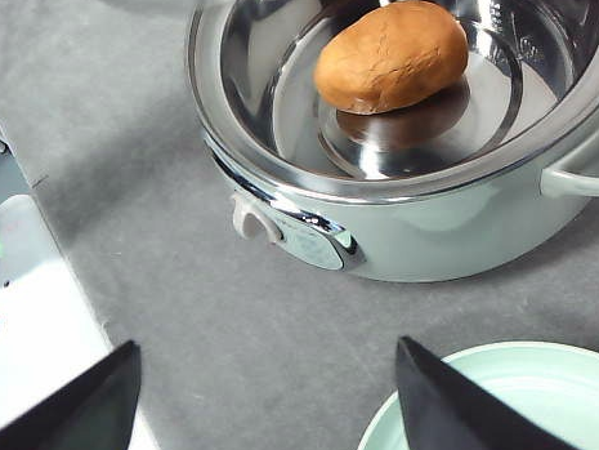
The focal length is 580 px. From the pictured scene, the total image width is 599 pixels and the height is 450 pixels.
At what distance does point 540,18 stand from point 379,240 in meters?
0.17

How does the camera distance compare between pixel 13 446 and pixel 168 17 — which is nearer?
pixel 13 446

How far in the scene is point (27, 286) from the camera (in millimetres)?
478

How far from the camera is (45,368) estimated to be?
0.44m

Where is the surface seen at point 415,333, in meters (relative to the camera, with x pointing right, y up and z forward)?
(0.073, -0.069, 0.375)

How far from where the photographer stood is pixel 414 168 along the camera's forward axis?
0.38 metres

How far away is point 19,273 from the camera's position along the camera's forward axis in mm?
485

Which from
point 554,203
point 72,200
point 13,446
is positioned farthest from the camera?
point 72,200

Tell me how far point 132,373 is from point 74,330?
36.7cm

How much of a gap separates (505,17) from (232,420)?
314mm

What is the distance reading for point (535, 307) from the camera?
361mm

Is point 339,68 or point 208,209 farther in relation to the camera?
point 208,209

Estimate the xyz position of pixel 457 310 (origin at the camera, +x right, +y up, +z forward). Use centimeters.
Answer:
(9.9, -5.3, 37.3)

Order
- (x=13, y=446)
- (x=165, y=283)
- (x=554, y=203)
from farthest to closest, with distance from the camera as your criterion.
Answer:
(x=165, y=283) → (x=554, y=203) → (x=13, y=446)

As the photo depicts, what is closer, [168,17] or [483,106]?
[483,106]

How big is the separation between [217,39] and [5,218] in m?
0.29

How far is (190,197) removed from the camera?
1.526 ft

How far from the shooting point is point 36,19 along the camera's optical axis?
2.009 ft

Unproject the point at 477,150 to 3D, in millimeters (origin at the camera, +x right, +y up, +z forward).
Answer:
(111, 47, 372)

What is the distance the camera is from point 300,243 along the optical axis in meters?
0.33

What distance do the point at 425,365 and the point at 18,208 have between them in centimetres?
49.1

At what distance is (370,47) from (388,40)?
0.01 meters

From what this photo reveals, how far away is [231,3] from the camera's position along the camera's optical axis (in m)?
0.36
